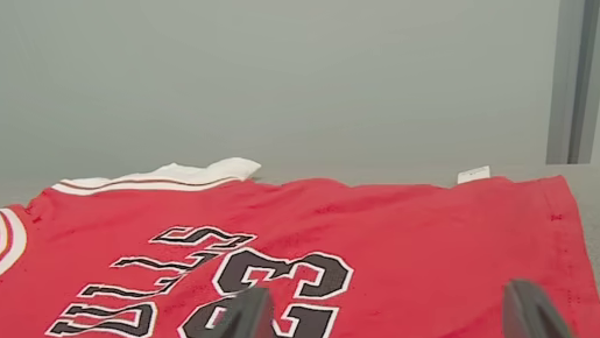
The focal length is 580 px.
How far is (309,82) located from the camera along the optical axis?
31.83 inches

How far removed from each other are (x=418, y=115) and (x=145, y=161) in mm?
408

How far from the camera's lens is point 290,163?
2.826 ft

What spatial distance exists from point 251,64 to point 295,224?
0.463 meters

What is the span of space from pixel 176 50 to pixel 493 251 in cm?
60.2

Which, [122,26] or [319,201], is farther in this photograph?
[122,26]

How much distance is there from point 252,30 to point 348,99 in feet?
0.500

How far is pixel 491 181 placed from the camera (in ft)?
1.390

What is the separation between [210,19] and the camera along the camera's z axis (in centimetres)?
80.2

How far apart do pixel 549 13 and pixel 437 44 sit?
0.471 ft

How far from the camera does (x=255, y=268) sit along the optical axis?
0.345m

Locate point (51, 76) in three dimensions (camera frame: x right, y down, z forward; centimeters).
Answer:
(-34.2, -12.4, 87.7)

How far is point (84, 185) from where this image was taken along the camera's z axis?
50.0cm

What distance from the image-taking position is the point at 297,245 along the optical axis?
0.366 meters

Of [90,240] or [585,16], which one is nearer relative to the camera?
[90,240]

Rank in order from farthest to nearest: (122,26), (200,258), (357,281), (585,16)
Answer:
(122,26), (585,16), (200,258), (357,281)

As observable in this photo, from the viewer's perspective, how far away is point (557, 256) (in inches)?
12.17

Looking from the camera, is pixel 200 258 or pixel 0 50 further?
pixel 0 50

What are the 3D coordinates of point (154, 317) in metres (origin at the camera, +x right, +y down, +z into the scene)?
(-0.077, 0.079, 0.310)

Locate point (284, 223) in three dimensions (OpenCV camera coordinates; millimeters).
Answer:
(-11, 37, 394)

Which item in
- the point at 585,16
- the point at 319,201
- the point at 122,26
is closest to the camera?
the point at 319,201

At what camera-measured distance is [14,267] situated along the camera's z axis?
37.6cm
